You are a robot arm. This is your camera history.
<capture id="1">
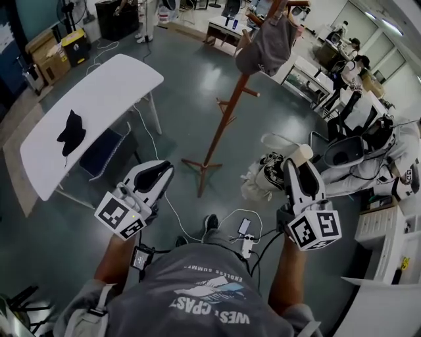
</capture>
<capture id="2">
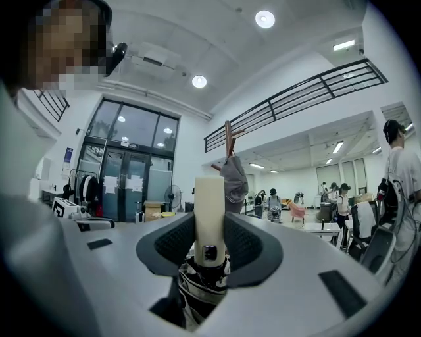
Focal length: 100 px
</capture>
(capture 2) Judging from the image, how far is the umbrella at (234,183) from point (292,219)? 17.0 feet.
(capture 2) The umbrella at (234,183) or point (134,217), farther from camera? Point (134,217).
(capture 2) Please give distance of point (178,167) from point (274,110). 11.6 feet.
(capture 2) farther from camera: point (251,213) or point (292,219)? Point (251,213).
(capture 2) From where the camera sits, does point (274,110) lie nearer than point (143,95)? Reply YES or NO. YES.
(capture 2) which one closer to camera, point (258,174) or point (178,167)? Point (178,167).
